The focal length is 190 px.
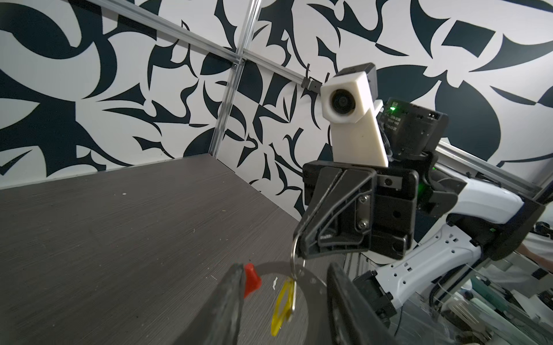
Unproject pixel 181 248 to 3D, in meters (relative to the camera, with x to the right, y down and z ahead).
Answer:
(-0.244, 0.186, 0.458)

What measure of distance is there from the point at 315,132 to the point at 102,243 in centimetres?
65.8

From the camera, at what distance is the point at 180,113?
0.724 m

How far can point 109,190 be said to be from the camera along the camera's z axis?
20.18 inches

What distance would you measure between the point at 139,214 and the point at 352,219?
54.2 centimetres

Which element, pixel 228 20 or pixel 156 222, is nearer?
pixel 156 222

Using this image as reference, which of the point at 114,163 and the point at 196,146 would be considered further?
the point at 196,146

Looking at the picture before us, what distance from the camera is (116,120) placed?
55.5cm

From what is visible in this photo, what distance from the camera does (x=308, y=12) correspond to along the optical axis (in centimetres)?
68.3

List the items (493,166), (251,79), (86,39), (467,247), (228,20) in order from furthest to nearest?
1. (251,79)
2. (228,20)
3. (493,166)
4. (86,39)
5. (467,247)

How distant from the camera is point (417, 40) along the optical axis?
56.7cm

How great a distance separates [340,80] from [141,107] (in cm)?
67.0

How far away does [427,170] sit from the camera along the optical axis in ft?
0.763

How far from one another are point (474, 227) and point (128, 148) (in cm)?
91.9

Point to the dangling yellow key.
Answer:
[282, 301]

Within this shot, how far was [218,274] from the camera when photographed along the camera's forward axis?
1.456 ft

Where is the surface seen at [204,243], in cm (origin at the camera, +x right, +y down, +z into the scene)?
(-20.2, 18.9, 49.4)

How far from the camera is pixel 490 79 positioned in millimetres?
514
